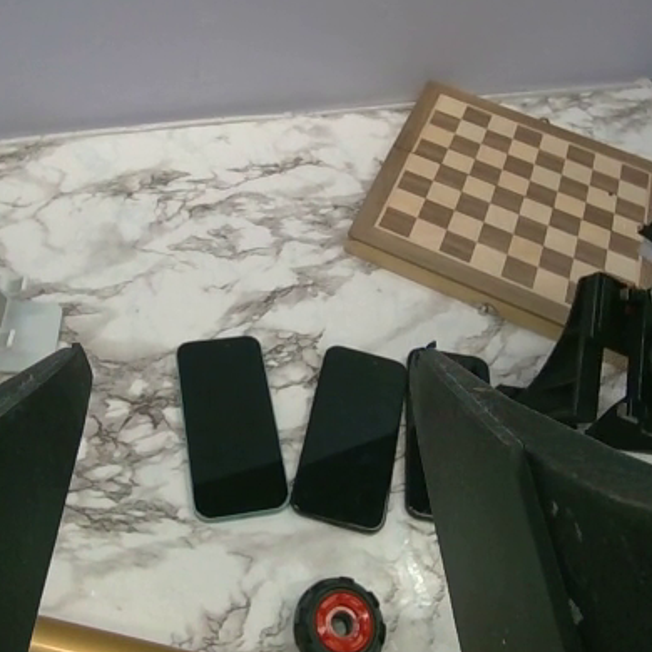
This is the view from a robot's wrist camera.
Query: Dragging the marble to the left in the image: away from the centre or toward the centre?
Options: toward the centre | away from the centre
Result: away from the centre
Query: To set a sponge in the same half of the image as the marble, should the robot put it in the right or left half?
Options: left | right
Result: left
